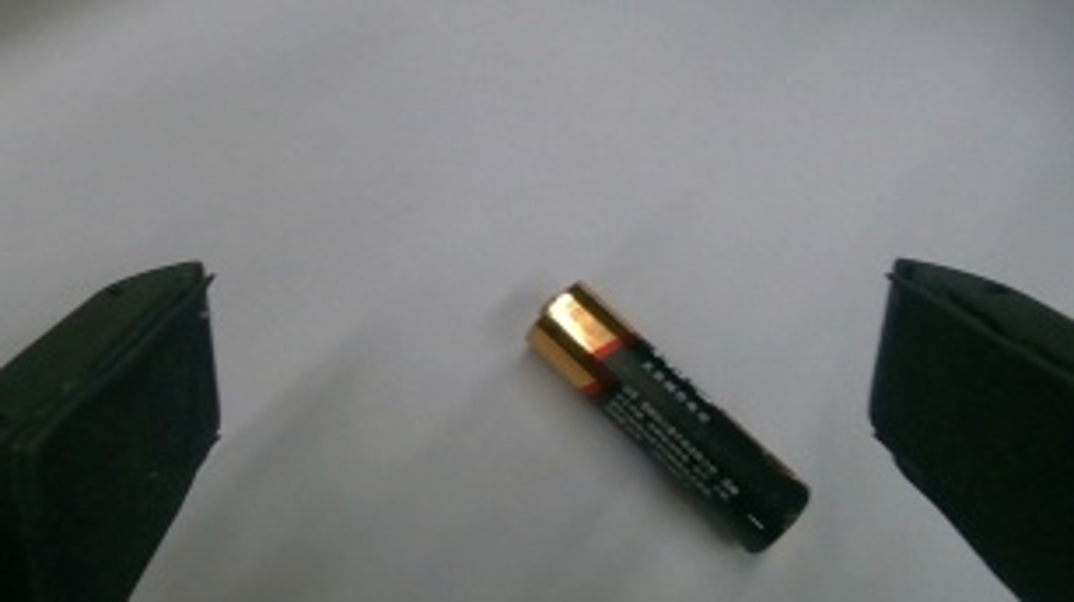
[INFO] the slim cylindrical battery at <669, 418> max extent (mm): 50
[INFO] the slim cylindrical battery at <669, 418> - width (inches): 0.5
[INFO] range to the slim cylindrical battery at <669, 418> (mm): 121
